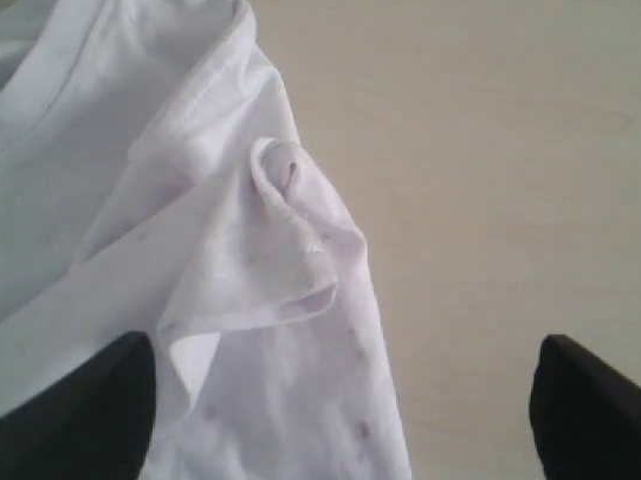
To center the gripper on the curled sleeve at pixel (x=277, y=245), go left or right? left
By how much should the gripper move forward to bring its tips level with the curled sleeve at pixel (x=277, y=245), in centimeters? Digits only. 7.7
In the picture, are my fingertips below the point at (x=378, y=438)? no
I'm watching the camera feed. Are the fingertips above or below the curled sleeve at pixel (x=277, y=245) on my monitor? below
